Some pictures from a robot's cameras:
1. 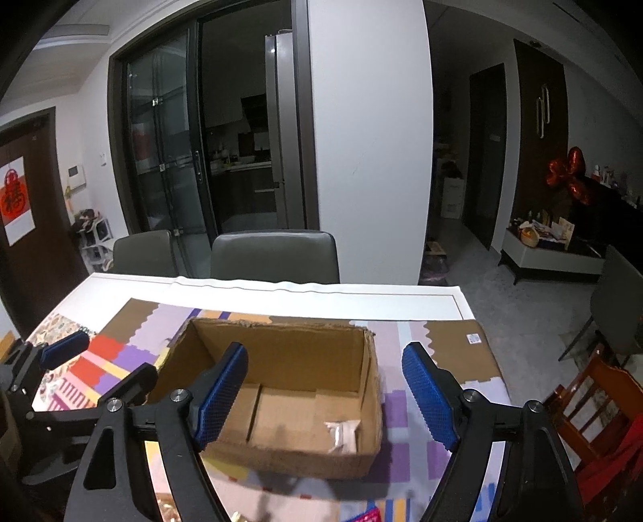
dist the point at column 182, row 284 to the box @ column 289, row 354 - 52.7 cm
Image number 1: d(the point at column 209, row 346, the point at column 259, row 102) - 351.3 cm
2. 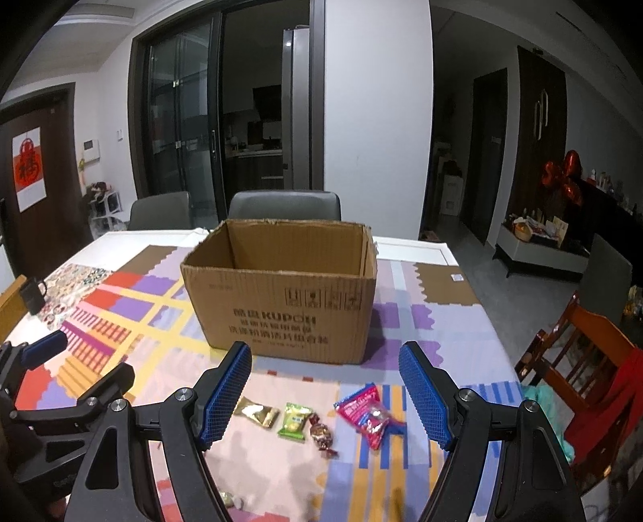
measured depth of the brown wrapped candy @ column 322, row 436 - 22.7 cm
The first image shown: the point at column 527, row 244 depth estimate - 154.5 cm
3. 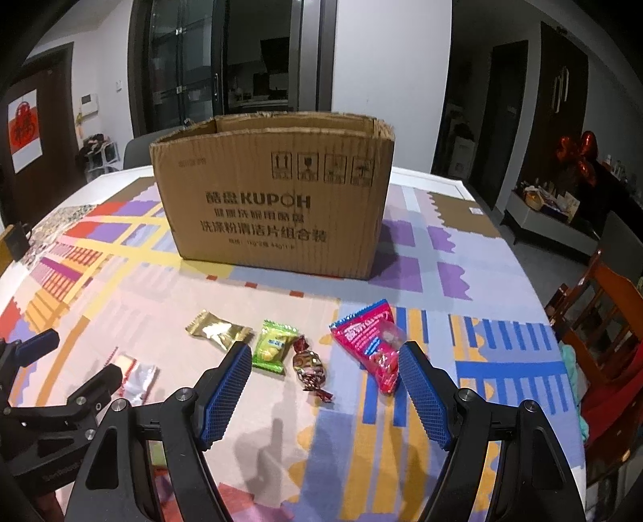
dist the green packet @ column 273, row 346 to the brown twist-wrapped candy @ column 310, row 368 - 3.6 cm
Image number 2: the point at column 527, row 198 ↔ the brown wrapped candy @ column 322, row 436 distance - 264.5 cm
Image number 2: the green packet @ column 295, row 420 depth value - 24.6 cm
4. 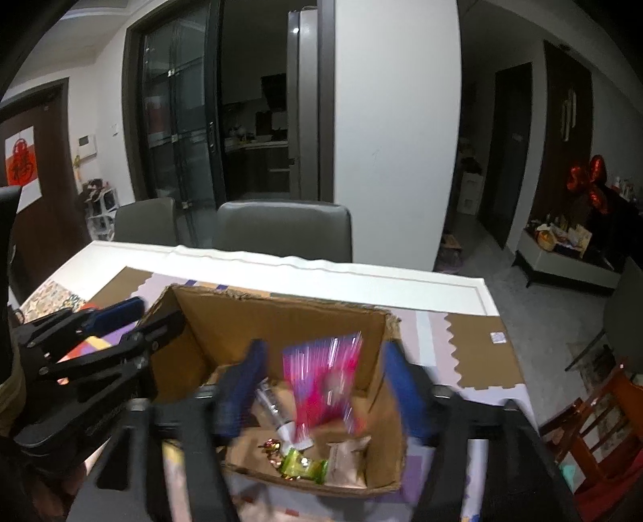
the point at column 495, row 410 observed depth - 6.7 cm
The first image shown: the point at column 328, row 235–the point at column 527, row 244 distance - 191.2 cm
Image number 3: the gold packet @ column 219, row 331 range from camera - 19.8 cm
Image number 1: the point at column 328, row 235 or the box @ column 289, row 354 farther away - The point at column 328, row 235
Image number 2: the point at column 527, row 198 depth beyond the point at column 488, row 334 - 137.1 cm
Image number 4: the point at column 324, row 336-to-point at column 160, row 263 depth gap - 33.4 cm
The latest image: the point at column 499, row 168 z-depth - 218.8 cm
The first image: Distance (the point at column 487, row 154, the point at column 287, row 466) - 313.6 cm
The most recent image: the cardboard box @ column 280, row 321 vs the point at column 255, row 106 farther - The point at column 255, row 106
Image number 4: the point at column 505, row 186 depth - 207.9 cm
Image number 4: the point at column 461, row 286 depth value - 48.7 cm
